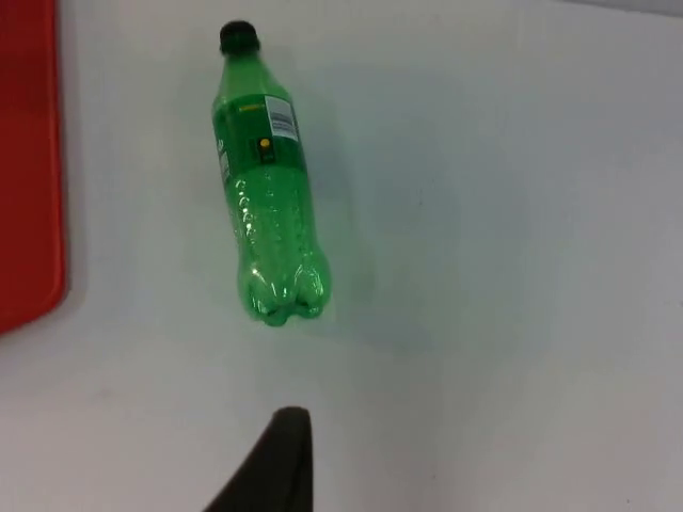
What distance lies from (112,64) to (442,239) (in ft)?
1.021

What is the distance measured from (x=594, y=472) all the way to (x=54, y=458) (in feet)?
1.128

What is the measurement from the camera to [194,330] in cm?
45.2

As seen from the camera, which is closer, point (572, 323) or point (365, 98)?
point (572, 323)

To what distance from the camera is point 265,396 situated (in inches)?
17.10

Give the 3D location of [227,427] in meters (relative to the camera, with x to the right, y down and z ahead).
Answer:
(-0.073, 0.100, 0.426)

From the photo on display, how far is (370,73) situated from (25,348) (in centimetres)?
34.0

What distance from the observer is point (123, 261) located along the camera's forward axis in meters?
0.473

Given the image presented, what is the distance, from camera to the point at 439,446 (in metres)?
0.424

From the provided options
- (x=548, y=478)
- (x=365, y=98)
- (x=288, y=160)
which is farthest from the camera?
(x=365, y=98)

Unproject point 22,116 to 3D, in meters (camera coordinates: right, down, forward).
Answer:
(-0.253, -0.126, 0.524)

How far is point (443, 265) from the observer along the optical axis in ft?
1.562

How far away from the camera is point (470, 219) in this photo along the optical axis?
0.492 metres

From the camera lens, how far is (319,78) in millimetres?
544

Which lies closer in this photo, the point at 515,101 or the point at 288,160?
the point at 288,160

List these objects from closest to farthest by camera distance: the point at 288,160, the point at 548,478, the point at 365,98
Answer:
the point at 548,478, the point at 288,160, the point at 365,98

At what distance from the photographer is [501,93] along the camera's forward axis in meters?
0.541

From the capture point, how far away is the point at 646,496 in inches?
16.30

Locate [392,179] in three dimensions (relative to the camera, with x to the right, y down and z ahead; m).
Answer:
(0.040, -0.074, 0.505)

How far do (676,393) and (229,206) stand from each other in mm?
329

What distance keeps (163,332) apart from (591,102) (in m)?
0.385

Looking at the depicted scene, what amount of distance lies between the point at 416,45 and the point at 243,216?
0.238 metres

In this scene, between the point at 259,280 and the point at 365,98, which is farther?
the point at 365,98
